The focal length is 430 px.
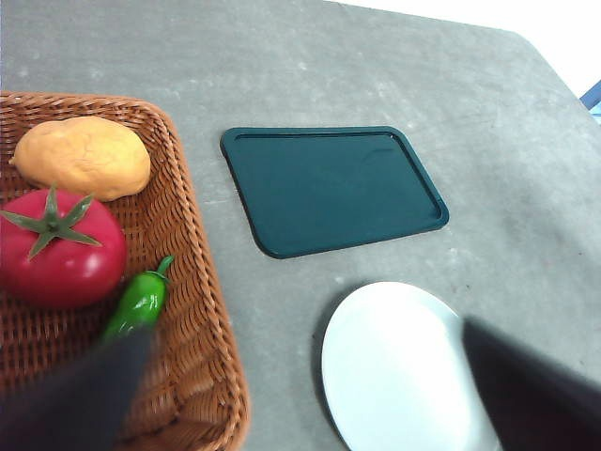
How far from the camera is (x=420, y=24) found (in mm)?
831

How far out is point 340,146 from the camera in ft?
1.77

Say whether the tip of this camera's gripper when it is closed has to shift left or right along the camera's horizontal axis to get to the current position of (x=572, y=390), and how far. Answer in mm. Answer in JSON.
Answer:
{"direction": "right", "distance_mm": 49}

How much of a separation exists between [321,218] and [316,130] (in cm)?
13.4

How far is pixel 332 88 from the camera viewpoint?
1.987 ft

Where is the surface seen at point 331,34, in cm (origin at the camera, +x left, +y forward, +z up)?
(-3.7, 68.1, 30.5)

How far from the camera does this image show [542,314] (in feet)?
1.72

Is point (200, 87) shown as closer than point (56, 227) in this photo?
No

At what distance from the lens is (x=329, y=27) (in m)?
0.69

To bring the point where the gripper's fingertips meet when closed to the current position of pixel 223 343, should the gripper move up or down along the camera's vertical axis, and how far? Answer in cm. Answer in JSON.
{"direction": "down", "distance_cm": 4.9}

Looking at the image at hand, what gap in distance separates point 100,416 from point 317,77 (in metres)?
0.57

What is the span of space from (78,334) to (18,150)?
0.14 meters

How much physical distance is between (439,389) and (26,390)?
0.39m

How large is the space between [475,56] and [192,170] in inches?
26.65

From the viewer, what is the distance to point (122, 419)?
0.360 ft

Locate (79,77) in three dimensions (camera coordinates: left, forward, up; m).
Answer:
(0.233, 0.439, 0.152)

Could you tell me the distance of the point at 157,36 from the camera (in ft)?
1.70

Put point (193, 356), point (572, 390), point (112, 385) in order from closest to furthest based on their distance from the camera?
1. point (572, 390)
2. point (112, 385)
3. point (193, 356)

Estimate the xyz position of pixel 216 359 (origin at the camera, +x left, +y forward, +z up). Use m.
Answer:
(0.061, 0.287, -0.089)

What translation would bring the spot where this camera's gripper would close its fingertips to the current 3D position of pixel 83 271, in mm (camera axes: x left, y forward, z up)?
(143, 149, 1)

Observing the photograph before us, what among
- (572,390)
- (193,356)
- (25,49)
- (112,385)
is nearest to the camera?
(572,390)

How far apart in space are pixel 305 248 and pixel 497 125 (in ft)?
1.61

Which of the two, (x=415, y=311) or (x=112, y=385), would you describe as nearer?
(x=112, y=385)

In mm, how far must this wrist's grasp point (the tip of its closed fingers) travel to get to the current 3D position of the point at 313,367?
266

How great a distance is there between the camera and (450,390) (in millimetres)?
409

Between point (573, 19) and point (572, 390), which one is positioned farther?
point (573, 19)

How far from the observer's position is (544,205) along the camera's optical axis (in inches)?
25.91
